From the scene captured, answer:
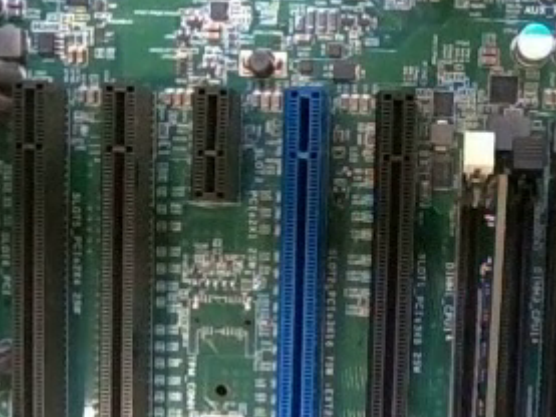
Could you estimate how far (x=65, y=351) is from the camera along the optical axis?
0.193m

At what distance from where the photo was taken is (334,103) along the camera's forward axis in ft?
0.607

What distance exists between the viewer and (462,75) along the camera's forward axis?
0.180 m

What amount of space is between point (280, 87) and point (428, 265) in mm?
53

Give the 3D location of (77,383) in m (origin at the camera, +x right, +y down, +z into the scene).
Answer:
(-0.047, 0.042, 0.193)

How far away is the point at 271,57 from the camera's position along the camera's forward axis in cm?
18.6

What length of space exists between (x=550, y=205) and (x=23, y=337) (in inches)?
4.81

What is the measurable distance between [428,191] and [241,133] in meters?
0.045

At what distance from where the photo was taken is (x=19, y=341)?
189 mm

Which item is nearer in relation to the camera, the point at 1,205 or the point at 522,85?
the point at 522,85

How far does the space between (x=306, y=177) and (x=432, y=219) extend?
3.0cm

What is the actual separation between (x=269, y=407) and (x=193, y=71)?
0.080m

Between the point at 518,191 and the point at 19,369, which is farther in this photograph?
the point at 19,369

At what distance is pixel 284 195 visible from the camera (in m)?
0.176

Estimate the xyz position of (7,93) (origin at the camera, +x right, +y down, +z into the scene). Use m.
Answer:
(-0.061, -0.026, 0.196)

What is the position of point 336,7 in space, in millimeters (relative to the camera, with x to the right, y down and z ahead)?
(14, -46, 186)

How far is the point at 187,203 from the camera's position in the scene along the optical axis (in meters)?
0.191

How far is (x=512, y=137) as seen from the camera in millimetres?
173

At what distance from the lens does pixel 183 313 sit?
0.190 metres

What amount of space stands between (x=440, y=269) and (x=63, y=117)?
0.093m

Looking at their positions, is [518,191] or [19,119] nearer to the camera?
[518,191]
